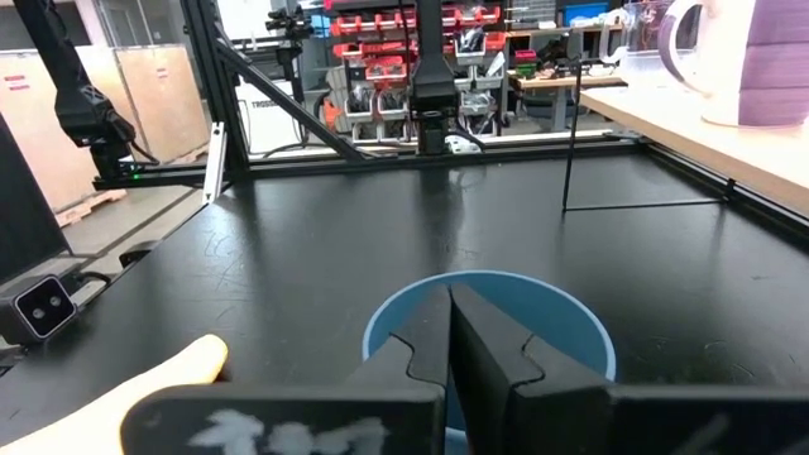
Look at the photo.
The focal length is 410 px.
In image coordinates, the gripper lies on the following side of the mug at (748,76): left.
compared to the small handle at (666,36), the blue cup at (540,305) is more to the left in this shot.
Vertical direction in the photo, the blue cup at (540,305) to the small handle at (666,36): up.
